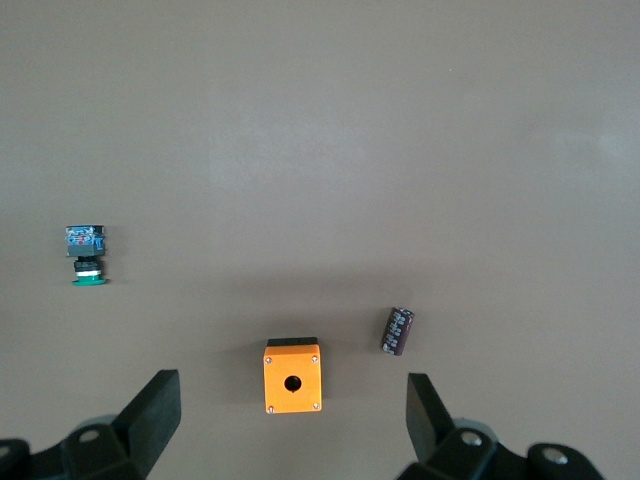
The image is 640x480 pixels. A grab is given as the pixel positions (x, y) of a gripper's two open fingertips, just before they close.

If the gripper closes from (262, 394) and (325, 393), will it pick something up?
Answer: Yes

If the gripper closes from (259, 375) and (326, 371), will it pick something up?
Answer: Yes

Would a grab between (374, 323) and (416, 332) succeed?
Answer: Yes

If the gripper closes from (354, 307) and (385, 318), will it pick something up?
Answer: No

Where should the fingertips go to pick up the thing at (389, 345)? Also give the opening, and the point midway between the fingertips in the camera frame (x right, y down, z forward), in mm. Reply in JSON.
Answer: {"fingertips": [[385, 356], [405, 300]], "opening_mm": 87, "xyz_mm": [104, 125, 552]}

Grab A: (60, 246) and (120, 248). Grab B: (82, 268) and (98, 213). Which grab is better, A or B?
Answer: A

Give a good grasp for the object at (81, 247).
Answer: [[60, 240], [120, 242]]

